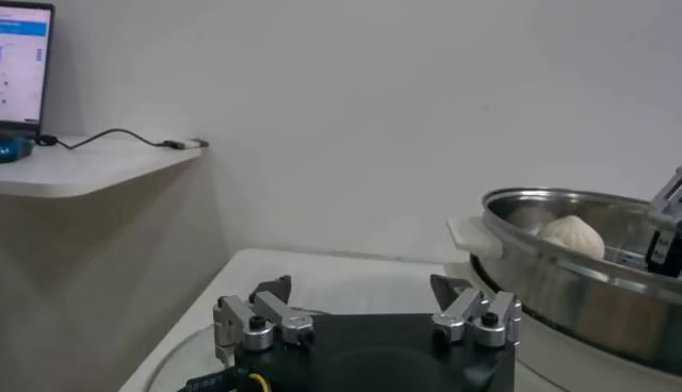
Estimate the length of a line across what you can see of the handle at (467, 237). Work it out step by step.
Actual span ≈ 4.3 cm
Edge pixels: (452, 237), (494, 237)
Span in the image = 494 - 452 = 42 px
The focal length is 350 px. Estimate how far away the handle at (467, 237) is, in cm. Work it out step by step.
Distance = focal length × actual span / span in the image = 350 × 4.3 / 42 = 35.8 cm
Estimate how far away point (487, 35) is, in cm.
63.3
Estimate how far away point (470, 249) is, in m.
0.365
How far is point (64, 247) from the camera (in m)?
0.861
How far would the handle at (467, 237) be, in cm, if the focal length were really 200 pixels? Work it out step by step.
Distance = focal length × actual span / span in the image = 200 × 4.3 / 42 = 20.5 cm
